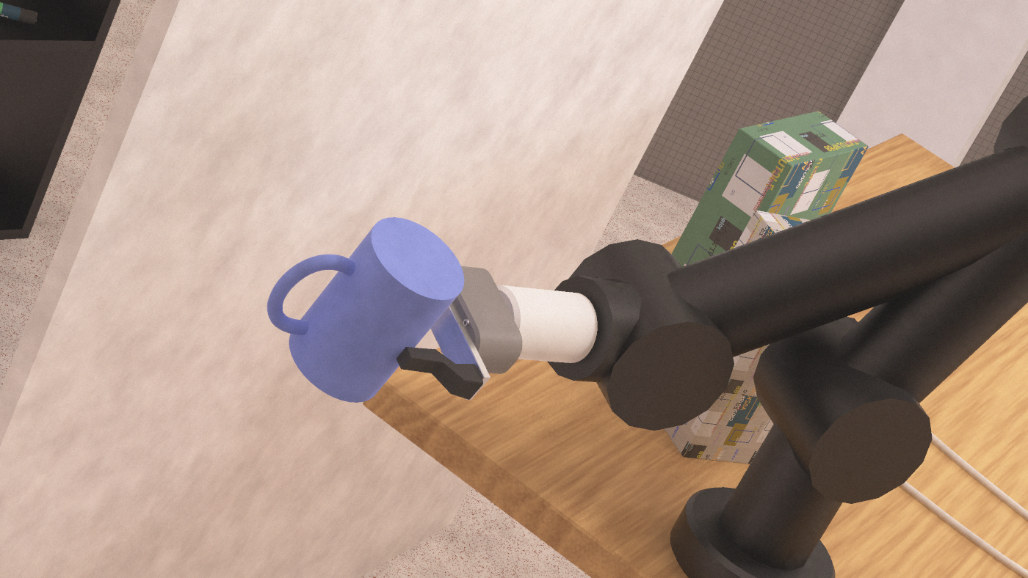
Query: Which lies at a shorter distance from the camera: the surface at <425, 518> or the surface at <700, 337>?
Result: the surface at <700, 337>
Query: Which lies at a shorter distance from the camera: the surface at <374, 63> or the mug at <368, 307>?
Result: the mug at <368, 307>
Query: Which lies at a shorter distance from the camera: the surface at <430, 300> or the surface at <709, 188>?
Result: the surface at <430, 300>
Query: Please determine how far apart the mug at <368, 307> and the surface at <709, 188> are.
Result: 0.61 m
